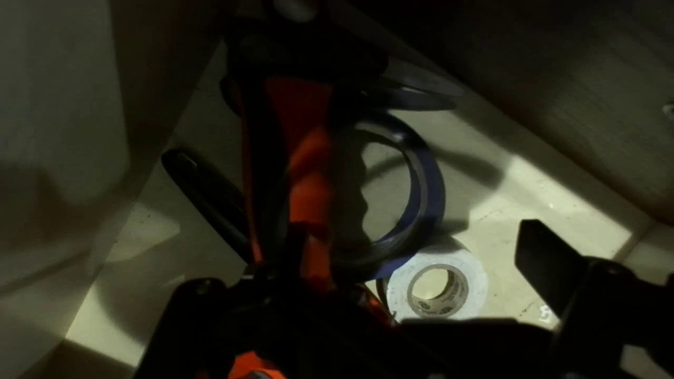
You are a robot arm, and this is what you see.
the black handle at pixel (206,200)–the white tape roll at pixel (474,279) distance (centimetres): 15.5
distant one of the black handle at pixel (206,200), pixel (585,193): pixel (585,193)
range to the white tape roll at pixel (474,279) (centimetres): 22.2
